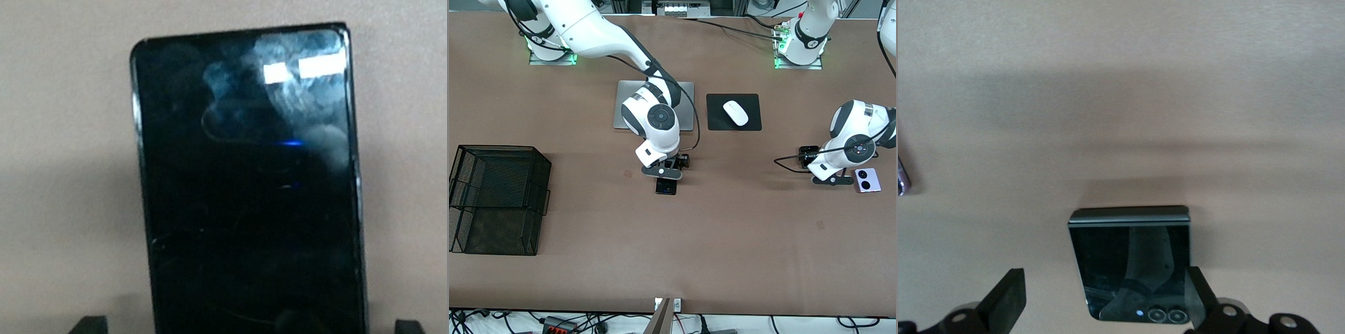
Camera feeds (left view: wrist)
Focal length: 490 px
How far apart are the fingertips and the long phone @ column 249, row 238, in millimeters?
34 mm

